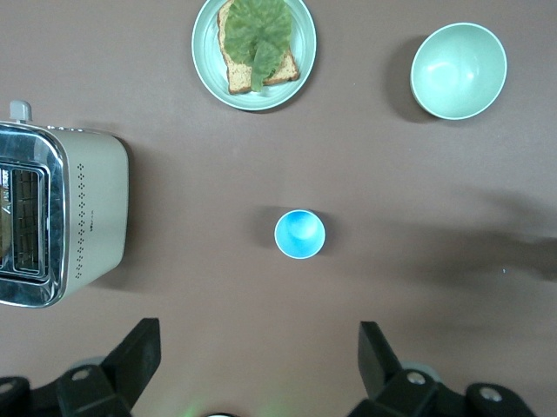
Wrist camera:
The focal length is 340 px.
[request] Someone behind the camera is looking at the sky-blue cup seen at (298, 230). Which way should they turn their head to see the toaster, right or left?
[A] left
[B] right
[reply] [A] left
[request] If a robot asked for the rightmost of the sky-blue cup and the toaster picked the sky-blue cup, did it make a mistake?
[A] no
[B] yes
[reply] [A] no
